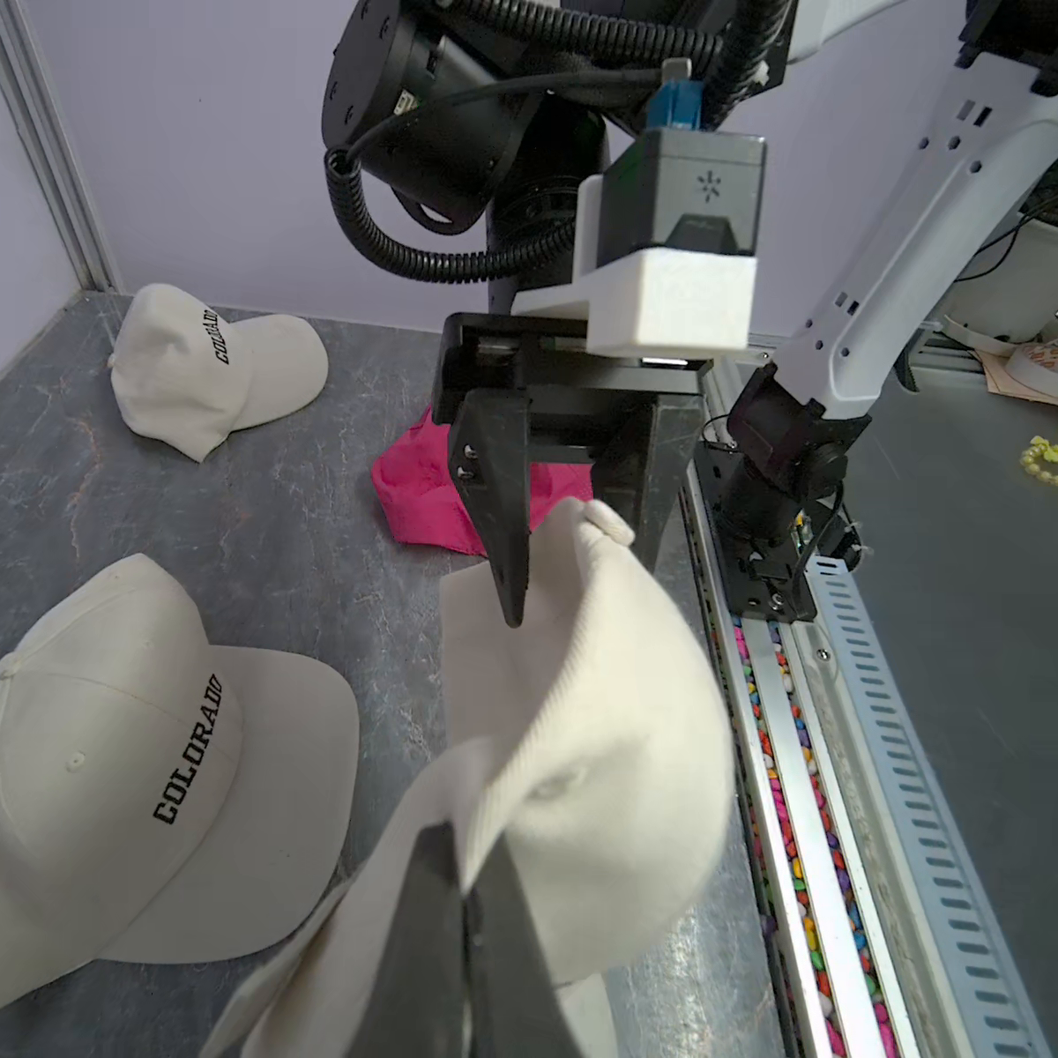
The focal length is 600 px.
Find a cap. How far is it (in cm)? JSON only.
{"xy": [205, 376], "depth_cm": 57.7}
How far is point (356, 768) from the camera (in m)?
0.396
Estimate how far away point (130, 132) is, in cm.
65.7
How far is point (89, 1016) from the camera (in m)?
0.310
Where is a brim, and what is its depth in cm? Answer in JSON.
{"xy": [282, 346], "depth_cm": 64.8}
